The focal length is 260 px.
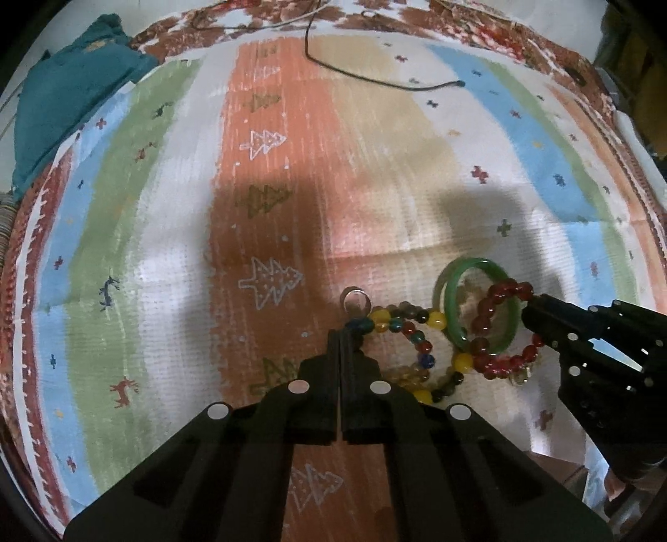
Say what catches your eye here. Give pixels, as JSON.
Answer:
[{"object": "green ring bangle", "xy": [480, 309]}]

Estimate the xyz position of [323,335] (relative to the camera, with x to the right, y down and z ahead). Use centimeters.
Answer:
(-0.9, 3.7, 15.5)

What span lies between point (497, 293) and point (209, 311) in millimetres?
189

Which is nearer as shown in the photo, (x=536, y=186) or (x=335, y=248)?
(x=335, y=248)

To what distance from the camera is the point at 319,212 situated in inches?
7.06

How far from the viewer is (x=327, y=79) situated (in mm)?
234

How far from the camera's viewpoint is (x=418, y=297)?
16.6 centimetres

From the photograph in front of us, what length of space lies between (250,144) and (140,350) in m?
0.193

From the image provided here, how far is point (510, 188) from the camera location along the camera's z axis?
19.7 cm

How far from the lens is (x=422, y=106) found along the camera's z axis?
22.8 cm

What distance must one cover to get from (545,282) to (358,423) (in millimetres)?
208

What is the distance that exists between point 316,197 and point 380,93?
0.540 feet

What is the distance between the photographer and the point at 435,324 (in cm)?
15.9

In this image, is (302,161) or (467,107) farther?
(467,107)

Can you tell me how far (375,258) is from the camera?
0.566 ft

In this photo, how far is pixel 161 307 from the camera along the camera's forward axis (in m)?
0.149

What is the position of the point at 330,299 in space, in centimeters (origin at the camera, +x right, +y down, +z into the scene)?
(-0.5, 1.5, 16.3)

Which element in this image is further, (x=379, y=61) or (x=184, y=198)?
(x=379, y=61)
